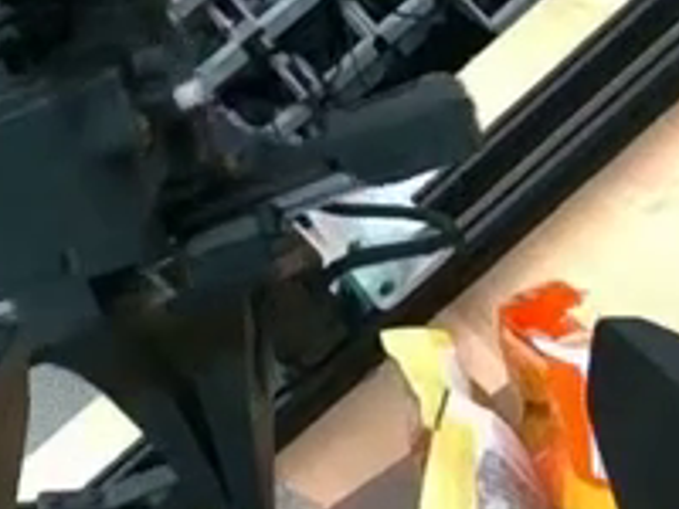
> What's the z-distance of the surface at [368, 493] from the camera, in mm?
512 millimetres
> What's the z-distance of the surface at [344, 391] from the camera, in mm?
574 millimetres
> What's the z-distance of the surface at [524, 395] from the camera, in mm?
305 millimetres
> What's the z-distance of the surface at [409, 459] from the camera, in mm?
511 millimetres
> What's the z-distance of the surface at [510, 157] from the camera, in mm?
609 millimetres
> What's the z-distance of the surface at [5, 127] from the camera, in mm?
213 millimetres
